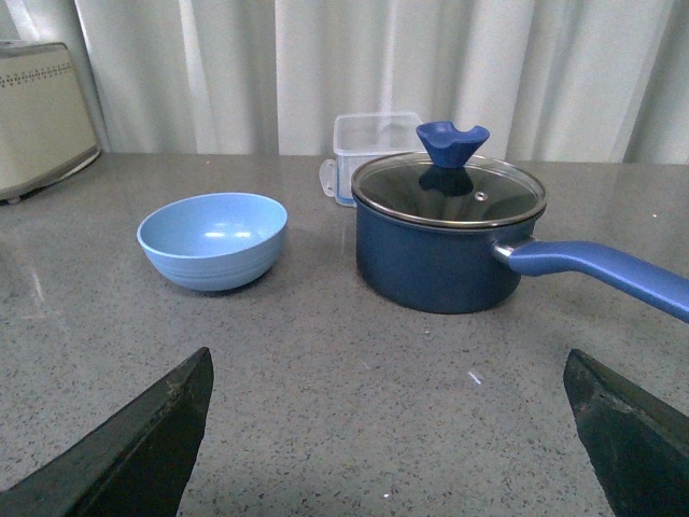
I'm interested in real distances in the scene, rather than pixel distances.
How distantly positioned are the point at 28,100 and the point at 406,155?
527mm

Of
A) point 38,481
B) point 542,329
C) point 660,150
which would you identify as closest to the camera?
point 38,481

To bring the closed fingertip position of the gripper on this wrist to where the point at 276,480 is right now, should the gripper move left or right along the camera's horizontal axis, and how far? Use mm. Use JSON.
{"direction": "left", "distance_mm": 47}

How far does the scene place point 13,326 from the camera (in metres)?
0.356

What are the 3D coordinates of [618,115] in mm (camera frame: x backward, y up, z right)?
(-694, 242, 447)

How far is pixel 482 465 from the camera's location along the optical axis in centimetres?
24.8

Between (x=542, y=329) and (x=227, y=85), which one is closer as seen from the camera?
(x=542, y=329)

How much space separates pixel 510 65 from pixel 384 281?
0.483m

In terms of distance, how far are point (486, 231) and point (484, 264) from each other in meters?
0.031

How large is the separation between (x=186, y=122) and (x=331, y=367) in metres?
0.602

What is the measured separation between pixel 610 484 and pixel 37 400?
337 millimetres

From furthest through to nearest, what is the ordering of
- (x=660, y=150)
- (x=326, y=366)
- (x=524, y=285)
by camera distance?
1. (x=660, y=150)
2. (x=524, y=285)
3. (x=326, y=366)

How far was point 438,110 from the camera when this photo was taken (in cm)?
72.1

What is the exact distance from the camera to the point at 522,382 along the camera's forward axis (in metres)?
0.302

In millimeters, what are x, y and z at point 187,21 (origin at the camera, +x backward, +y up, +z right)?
(-642, 367, -237)

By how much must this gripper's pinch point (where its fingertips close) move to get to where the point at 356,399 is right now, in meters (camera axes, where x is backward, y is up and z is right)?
(-0.190, -0.069, 0.000)

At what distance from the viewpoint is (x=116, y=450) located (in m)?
0.067

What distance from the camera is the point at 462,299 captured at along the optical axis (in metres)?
0.357

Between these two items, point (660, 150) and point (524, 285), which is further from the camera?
point (660, 150)

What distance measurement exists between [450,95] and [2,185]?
0.671 m

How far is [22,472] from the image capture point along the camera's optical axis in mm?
245

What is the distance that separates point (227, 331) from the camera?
1.148 ft

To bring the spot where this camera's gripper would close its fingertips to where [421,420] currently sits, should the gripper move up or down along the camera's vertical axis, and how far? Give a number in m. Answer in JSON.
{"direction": "down", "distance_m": 0.078}

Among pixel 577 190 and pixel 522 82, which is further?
pixel 522 82

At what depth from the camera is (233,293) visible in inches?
15.59

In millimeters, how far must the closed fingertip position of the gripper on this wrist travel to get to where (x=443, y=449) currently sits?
187

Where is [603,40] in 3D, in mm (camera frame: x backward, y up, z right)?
(-638, 336, 388)
